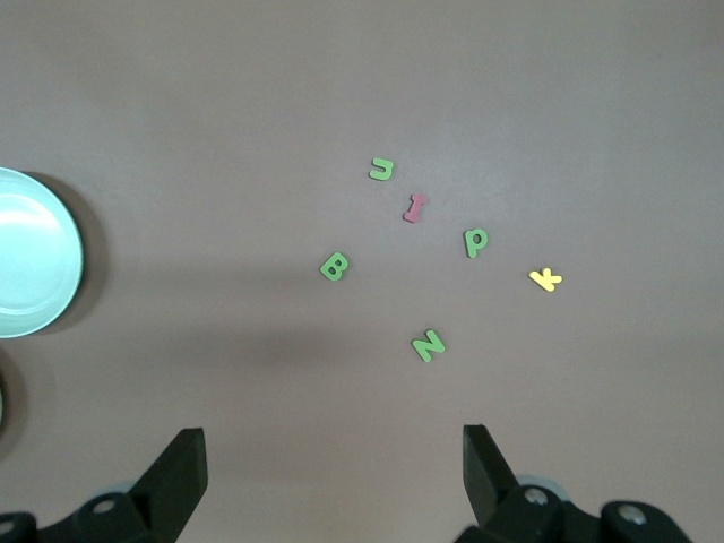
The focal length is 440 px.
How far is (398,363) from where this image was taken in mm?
536

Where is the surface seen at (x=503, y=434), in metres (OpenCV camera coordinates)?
(0.174, 0.202, 0.544)

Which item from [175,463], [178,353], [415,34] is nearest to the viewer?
[175,463]

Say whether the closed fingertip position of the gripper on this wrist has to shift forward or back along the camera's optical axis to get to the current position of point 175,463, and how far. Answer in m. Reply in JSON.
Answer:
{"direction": "back", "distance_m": 0.039}

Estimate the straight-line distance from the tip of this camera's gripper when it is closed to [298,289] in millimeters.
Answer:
372

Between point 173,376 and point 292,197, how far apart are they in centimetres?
26.6

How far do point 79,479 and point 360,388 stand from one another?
1.252 feet

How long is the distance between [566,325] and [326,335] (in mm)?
291

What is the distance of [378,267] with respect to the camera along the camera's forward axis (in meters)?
0.524

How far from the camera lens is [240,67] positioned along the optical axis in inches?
19.72

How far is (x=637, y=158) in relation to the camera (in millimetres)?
506

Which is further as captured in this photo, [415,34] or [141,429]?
[141,429]

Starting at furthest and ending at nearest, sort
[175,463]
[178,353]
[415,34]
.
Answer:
[178,353], [415,34], [175,463]

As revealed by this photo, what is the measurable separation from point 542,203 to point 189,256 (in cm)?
42.4

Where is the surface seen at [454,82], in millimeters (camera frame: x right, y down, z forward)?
(103, -220, 500)

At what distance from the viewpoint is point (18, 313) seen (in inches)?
20.58

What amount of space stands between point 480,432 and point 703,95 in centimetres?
56.4

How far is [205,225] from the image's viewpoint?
52.1cm

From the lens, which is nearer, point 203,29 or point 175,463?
point 175,463

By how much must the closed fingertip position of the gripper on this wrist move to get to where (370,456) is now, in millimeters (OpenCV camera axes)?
(19, 171, 385)

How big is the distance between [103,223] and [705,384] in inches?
29.90

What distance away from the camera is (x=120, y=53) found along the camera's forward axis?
1.642 feet

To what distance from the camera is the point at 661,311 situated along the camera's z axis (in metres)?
0.525

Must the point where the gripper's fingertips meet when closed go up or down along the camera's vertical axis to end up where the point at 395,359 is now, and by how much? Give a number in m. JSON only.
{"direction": "down", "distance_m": 0.045}

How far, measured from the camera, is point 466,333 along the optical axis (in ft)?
1.741

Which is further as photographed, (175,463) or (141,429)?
(141,429)

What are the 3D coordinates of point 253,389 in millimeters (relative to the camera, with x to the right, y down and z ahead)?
(-137, 144, 541)
